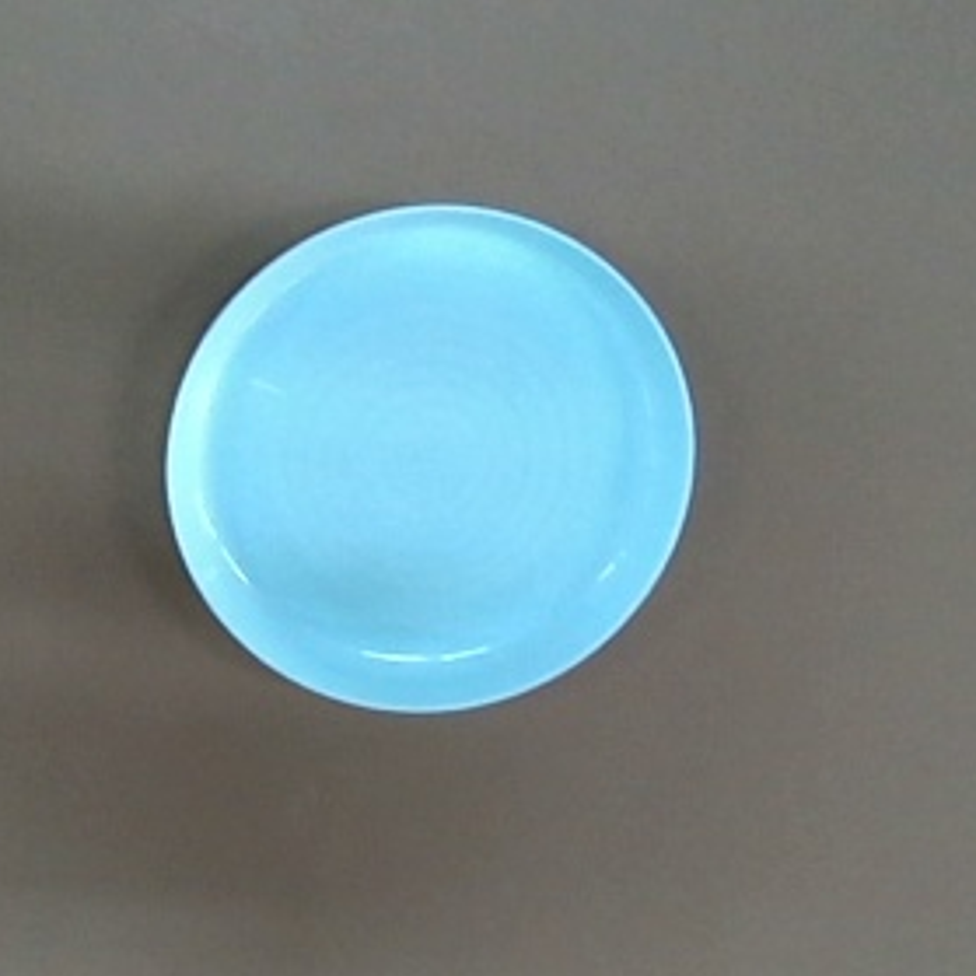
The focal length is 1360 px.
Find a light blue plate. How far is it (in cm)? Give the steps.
Position in the image: (435, 421)
Opposite edges: (169, 460), (690, 460)
Apparent size = 690 − 169 = 521 px
True size ≈ 18.3 cm
Depth = focal length × true size ÷ apparent size = 1360 × 18.3 ÷ 521 = 47.8 cm
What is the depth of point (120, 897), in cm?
56.1
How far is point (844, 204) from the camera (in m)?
0.46
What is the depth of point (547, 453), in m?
0.49
